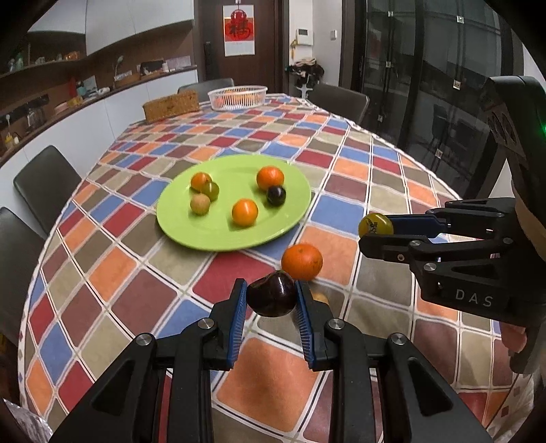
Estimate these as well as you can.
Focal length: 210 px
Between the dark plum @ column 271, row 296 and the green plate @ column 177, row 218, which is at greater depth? The green plate
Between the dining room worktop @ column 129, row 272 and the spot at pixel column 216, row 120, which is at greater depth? The spot at pixel column 216, row 120
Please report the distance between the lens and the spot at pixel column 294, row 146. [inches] ~17.3 inches
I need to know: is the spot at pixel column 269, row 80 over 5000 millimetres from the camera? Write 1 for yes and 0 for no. 0
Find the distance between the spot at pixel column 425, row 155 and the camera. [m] ~1.080 metres
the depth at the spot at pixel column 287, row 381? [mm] ~138 millimetres
